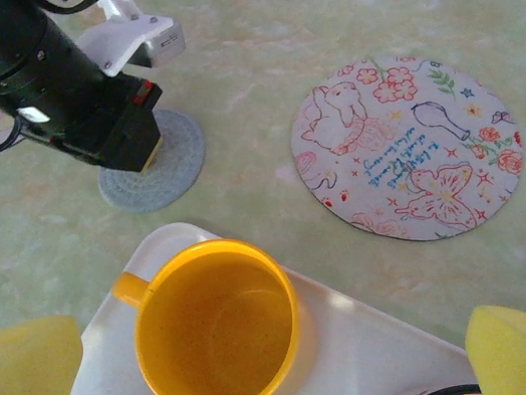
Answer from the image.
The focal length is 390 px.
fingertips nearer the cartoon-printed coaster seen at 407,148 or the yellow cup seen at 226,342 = yellow cup
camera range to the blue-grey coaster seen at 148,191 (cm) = 34.7
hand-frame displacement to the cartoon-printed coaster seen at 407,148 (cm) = right: 11.3, then down: 4.0, then forward: 22.8
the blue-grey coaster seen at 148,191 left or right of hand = left
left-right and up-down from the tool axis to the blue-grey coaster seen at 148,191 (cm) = left: 10.6, then down: 8.5
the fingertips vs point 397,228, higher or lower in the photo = lower
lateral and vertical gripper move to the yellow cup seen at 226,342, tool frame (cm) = left: 2.9, then down: 14.1
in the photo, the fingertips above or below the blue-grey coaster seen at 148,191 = below
